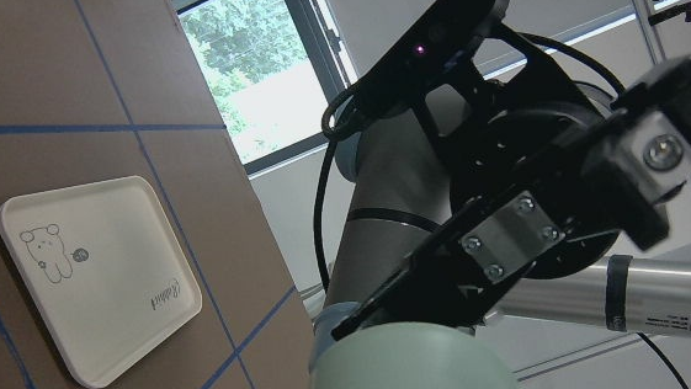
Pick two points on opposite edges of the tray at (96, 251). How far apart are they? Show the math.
Actual size ≈ 22.6 cm
Edge pixels: (65, 189), (147, 353)
Size in pixels = √((147 − 65)² + (353 − 189)²) = 183 px
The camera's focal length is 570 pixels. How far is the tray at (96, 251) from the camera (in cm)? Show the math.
Distance = focal length × actual size ÷ size in pixels = 570 × 22.6 ÷ 183 = 70.4 cm
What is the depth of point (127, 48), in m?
0.981
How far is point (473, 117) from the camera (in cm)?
30.0
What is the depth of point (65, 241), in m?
0.658
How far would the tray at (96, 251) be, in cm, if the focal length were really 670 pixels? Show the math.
Distance = focal length × actual size ÷ size in pixels = 670 × 22.6 ÷ 183 = 82.7 cm
